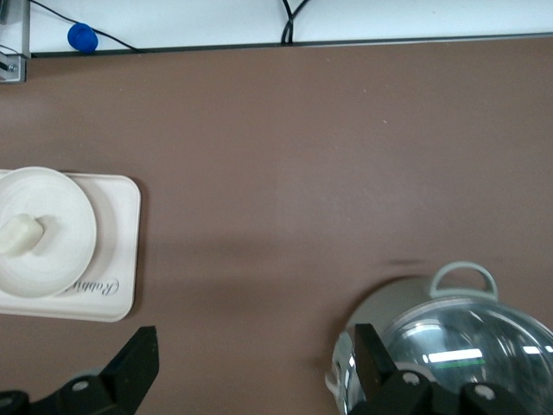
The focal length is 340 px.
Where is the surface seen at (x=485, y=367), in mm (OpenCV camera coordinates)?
(264, 203, 423)

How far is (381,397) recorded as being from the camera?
0.093 metres

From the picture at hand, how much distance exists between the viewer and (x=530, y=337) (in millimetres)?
362

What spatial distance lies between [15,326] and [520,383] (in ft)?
2.347

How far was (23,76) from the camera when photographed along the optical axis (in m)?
0.531

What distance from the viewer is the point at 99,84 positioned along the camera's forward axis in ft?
1.725

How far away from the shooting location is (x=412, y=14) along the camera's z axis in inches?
19.64

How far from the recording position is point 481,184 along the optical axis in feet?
1.581

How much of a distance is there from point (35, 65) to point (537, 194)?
2.609ft

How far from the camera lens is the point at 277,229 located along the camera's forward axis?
1.636 ft

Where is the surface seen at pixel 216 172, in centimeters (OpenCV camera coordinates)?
(-9.4, -5.5, 50.8)

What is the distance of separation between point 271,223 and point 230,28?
309mm

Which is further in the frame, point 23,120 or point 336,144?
point 23,120

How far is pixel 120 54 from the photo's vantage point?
528 millimetres

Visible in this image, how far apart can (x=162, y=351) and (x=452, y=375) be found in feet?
1.336

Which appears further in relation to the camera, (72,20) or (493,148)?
(72,20)

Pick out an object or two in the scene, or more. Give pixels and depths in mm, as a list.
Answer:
- pot [449,346]: 434 mm

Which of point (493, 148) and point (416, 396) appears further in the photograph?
point (493, 148)
